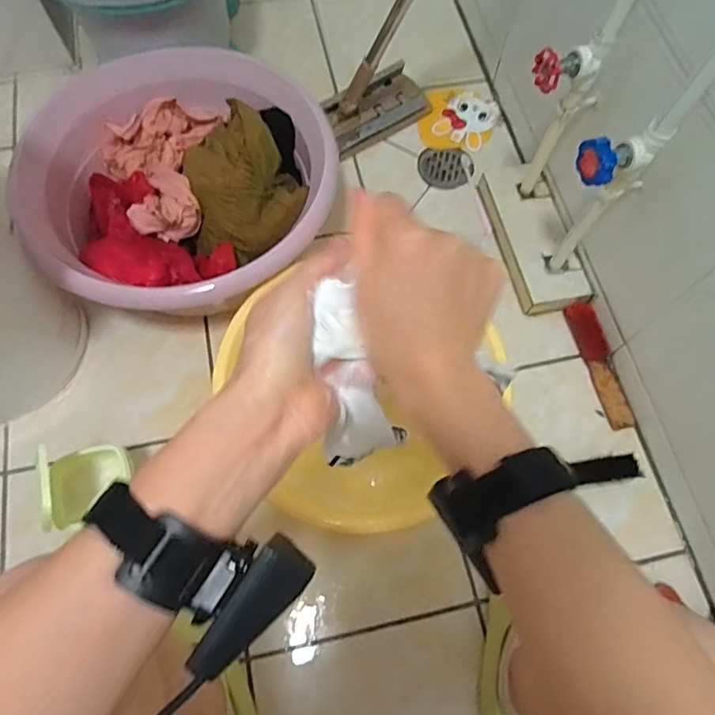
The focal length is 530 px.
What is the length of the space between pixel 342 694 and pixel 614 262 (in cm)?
72.1

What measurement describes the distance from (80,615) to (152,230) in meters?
0.642

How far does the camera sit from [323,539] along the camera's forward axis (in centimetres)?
74.0

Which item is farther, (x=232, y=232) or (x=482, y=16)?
(x=482, y=16)

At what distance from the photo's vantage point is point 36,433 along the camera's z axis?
0.807 meters

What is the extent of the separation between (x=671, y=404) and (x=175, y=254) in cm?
72.9

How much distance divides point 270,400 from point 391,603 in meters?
0.588

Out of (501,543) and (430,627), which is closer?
(501,543)

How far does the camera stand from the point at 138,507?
0.237m

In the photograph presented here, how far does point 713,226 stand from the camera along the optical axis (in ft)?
1.960

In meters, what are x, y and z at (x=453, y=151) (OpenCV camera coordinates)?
(0.186, -0.399, 1.029)

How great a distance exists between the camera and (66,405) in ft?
2.699

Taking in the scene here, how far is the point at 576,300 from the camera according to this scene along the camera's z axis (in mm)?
874

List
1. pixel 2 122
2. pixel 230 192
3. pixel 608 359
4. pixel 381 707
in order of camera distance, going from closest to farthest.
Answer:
pixel 381 707 < pixel 230 192 < pixel 608 359 < pixel 2 122

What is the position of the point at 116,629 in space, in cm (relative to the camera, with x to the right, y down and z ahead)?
(-10.2, 11.5, 22.5)

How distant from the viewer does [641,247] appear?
0.740 m

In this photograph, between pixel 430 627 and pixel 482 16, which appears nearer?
pixel 430 627

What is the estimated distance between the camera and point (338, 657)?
2.320ft

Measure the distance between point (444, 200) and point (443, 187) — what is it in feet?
0.114

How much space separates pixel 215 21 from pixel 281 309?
2.987 ft

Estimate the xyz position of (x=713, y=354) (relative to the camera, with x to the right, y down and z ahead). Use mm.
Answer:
(416, -3, 621)

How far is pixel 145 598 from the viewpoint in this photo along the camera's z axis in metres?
0.231

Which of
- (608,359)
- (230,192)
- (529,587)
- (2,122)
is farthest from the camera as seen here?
(2,122)
